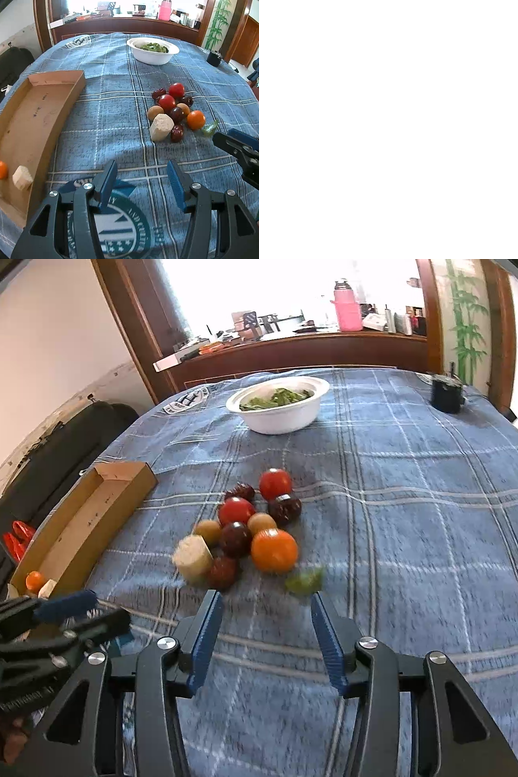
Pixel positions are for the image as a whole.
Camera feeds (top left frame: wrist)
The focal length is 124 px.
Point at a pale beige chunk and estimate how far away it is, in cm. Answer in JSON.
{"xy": [161, 127], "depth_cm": 16.7}
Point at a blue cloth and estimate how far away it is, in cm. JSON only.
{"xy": [112, 111], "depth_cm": 21.0}
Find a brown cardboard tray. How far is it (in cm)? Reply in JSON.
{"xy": [54, 111], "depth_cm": 19.4}
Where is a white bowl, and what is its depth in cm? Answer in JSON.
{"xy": [152, 56], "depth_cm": 26.9}
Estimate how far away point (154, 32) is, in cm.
59.5
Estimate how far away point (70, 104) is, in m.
0.190
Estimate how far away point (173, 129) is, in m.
0.186
